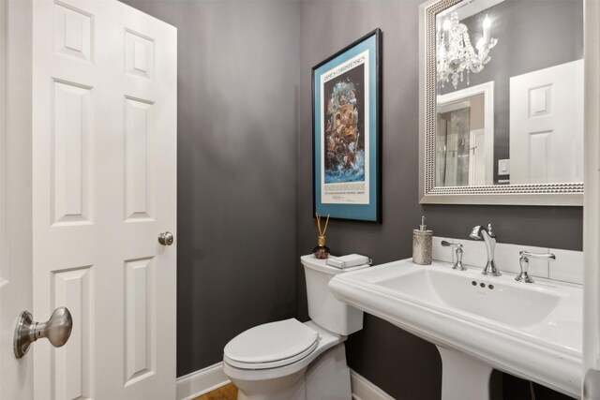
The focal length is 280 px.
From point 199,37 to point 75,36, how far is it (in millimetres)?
646

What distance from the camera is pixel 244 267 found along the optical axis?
1823mm

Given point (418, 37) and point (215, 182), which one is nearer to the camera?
point (418, 37)

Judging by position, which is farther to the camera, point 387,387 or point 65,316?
point 387,387

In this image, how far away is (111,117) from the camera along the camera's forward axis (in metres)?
1.24

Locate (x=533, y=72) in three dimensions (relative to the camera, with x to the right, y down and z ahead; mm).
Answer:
(810, -442, 979)

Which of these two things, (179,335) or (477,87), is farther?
(179,335)

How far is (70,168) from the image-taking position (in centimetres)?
115

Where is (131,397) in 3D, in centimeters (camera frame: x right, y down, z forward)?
(-78, 91, 130)

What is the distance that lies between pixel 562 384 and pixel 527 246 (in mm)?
612

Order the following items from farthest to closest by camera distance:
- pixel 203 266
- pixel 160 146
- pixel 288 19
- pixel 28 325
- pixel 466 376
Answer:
pixel 288 19 > pixel 203 266 > pixel 160 146 > pixel 466 376 > pixel 28 325

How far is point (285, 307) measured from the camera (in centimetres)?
202

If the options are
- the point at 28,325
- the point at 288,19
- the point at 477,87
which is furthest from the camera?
the point at 288,19

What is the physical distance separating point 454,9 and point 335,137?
82 cm

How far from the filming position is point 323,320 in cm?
150

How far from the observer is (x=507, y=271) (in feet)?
3.34

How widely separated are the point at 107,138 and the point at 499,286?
1615 mm

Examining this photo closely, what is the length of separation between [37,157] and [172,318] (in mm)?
920

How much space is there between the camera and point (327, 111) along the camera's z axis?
180cm

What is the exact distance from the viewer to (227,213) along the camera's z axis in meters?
1.75

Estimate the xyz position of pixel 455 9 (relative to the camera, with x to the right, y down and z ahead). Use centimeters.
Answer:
(64, -79, 117)

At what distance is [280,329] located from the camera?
1.45 metres

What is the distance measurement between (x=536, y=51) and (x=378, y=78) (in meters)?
0.65
